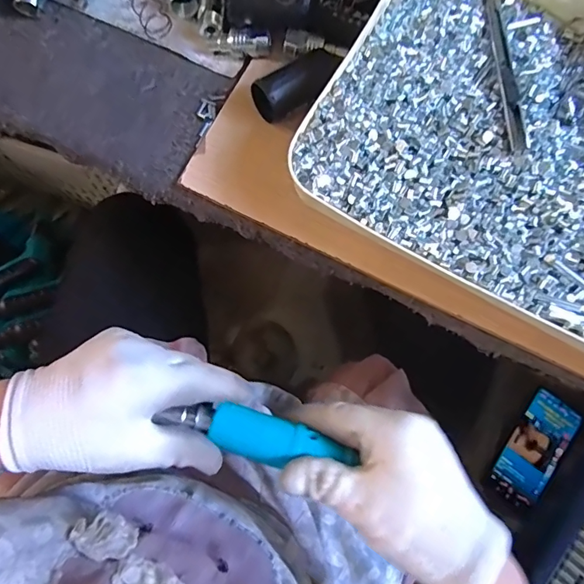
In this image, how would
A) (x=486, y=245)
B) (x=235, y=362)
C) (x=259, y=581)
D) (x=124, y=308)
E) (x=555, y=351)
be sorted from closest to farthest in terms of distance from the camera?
(x=259, y=581) → (x=486, y=245) → (x=555, y=351) → (x=124, y=308) → (x=235, y=362)

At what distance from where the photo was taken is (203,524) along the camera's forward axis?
29.3 centimetres

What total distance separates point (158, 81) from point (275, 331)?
0.588 meters

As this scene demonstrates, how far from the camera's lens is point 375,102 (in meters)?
0.300

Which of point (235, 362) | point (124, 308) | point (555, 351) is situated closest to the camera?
point (555, 351)

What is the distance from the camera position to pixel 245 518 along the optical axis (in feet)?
1.016

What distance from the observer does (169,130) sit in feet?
1.158

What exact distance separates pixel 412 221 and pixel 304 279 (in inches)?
24.08

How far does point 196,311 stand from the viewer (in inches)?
26.07

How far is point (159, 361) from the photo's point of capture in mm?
255

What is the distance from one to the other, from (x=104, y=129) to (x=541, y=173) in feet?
1.059

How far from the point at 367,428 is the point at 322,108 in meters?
0.207

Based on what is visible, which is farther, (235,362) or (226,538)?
(235,362)

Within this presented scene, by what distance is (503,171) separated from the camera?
11.85 inches

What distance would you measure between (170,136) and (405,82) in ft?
0.595

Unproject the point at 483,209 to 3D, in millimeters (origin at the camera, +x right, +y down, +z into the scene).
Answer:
(124, -54, 297)

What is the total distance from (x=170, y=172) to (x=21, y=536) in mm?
254

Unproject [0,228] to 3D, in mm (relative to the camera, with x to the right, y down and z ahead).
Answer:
(-532, -117, 788)

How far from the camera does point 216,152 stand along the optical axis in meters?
0.347

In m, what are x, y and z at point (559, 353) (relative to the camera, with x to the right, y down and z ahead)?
(0.190, 0.043, 0.328)

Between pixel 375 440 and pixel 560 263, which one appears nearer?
pixel 375 440

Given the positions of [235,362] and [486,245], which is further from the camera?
[235,362]

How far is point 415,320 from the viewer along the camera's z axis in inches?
25.07
